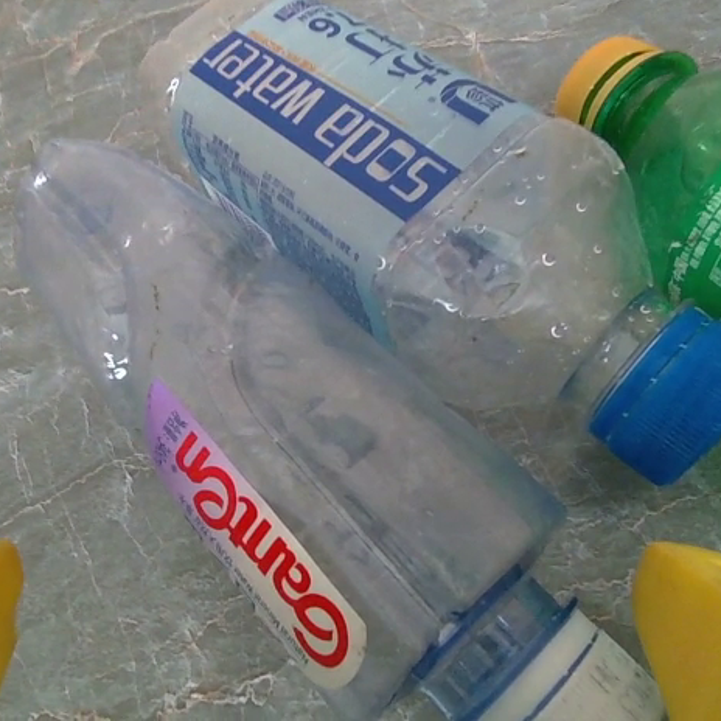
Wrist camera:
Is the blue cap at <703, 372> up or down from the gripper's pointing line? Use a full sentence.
In the gripper frame, pointing straight at the blue cap at <703, 372> requires the gripper to move up.
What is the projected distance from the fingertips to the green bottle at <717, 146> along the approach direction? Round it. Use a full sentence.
The forward offset of the green bottle at <717, 146> from the gripper's fingertips along the tool axis is 6 cm.
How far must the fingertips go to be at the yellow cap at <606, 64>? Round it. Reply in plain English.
Distance from the fingertips to the yellow cap at <606, 64>: 15 cm.
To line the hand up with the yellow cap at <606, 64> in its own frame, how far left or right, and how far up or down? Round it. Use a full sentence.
The alignment correction needed for the yellow cap at <606, 64> in the end effector's frame is 7 cm to the right and 7 cm up.
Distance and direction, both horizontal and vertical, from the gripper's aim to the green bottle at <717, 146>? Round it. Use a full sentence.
To line the gripper up with the green bottle at <717, 146>, it should move 8 cm to the right and 6 cm up.
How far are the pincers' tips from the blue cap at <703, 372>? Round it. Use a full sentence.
The distance from the fingertips to the blue cap at <703, 372> is 7 cm.
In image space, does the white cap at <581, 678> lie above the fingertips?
No.
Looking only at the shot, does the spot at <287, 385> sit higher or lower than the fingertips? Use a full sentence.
In the shot, the spot at <287, 385> appears higher than the fingertips.
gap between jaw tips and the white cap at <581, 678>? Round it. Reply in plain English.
Distance from the fingertips to the white cap at <581, 678>: 4 cm.
